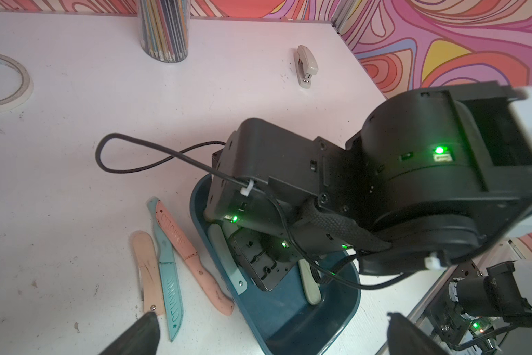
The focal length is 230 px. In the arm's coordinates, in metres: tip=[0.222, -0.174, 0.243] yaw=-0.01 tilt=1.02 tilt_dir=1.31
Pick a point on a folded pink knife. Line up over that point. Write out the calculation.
Folded pink knife: pixel (148, 270)
Where the gripper would land: (202, 328)
Gap right in the picture ~ -0.072 m
Gap up in the picture ~ 0.057 m
Picture right, in the arm's axes = (cos(yaw), sin(yaw)) = (cos(-0.01), sin(-0.01)) = (1.000, -0.010)
Picture up, in the arm's axes = (-sin(yaw), cos(yaw)) = (0.010, 1.000)
Move = gap right * picture right + gap up * picture up = -0.072 * (1.000, -0.010) + 0.057 * (0.010, 1.000) = (-0.071, 0.058) m
New position = tip + move = (0.222, -0.174) + (-0.071, 0.058) = (0.151, -0.116) m
Distance to move = sqrt((-0.071)**2 + 0.058**2) = 0.092 m
Lined up before moving (within 0.02 m)? 0.092 >= 0.02, so no
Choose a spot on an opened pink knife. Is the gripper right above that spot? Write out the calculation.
Opened pink knife: pixel (193, 257)
Where the gripper would land: (202, 328)
Gap right in the picture ~ -0.023 m
Gap up in the picture ~ 0.077 m
Picture right, in the arm's axes = (cos(yaw), sin(yaw)) = (cos(-0.01), sin(-0.01)) = (1.000, -0.010)
Picture up, in the arm's axes = (-sin(yaw), cos(yaw)) = (0.010, 1.000)
Move = gap right * picture right + gap up * picture up = -0.023 * (1.000, -0.010) + 0.077 * (0.010, 1.000) = (-0.022, 0.077) m
New position = tip + move = (0.222, -0.174) + (-0.022, 0.077) = (0.200, -0.097) m
Distance to move = sqrt((-0.022)**2 + 0.077**2) = 0.080 m
Lined up (within 0.02 m)? 0.080 >= 0.02, so no
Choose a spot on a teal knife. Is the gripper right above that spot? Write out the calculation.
Teal knife: pixel (170, 288)
Where the gripper would land: (202, 328)
Gap right in the picture ~ -0.044 m
Gap up in the picture ~ 0.041 m
Picture right, in the arm's axes = (cos(yaw), sin(yaw)) = (cos(-0.01), sin(-0.01)) = (1.000, -0.010)
Picture up, in the arm's axes = (-sin(yaw), cos(yaw)) = (0.010, 1.000)
Move = gap right * picture right + gap up * picture up = -0.044 * (1.000, -0.010) + 0.041 * (0.010, 1.000) = (-0.044, 0.041) m
New position = tip + move = (0.222, -0.174) + (-0.044, 0.041) = (0.178, -0.133) m
Distance to move = sqrt((-0.044)**2 + 0.041**2) = 0.060 m
Lined up (within 0.02 m)? 0.060 >= 0.02, so no
